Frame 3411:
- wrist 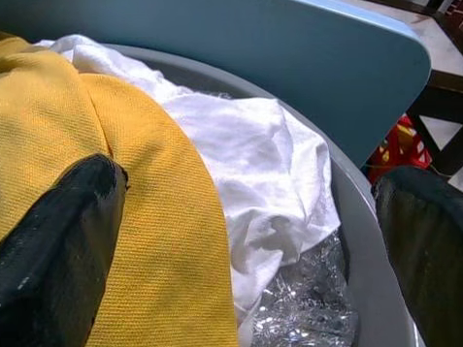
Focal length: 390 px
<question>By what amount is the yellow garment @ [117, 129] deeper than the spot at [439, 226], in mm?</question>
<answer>66 millimetres</answer>
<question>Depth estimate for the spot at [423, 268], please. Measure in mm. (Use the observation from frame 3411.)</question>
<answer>82 millimetres</answer>
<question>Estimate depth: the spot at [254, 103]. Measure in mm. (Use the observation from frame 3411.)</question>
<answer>211 millimetres</answer>
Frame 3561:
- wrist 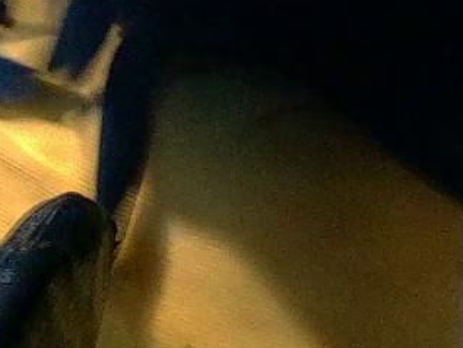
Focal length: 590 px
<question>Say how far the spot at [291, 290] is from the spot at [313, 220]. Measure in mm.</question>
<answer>17 millimetres</answer>
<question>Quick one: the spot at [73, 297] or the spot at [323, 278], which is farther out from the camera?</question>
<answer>The spot at [323, 278]</answer>
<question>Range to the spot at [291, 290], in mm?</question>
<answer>131 millimetres</answer>
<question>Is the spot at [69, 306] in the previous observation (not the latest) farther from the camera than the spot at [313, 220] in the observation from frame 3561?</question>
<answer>No</answer>
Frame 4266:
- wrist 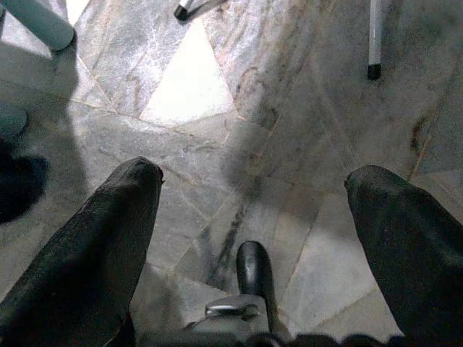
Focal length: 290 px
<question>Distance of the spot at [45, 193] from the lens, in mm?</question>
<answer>690 millimetres</answer>
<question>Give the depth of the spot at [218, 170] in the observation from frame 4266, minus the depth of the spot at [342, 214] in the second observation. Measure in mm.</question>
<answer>532 millimetres</answer>
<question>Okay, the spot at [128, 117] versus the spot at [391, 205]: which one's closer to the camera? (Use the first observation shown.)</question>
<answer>The spot at [391, 205]</answer>
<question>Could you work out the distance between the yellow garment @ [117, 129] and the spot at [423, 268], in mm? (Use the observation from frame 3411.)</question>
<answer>109 millimetres</answer>
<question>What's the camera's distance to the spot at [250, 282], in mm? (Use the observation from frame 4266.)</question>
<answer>556 millimetres</answer>
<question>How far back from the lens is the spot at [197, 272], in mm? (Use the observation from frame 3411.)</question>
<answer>144 millimetres</answer>
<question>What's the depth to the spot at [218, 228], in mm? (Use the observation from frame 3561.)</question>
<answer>132 millimetres</answer>
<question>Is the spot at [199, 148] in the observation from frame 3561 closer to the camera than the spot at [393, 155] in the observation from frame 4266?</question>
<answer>Yes</answer>
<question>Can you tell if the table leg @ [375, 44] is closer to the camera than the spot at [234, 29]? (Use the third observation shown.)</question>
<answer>Yes</answer>
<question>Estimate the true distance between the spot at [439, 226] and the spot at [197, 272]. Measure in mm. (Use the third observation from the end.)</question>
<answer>90 millimetres</answer>
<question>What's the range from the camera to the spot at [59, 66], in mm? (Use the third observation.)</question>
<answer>749 millimetres</answer>
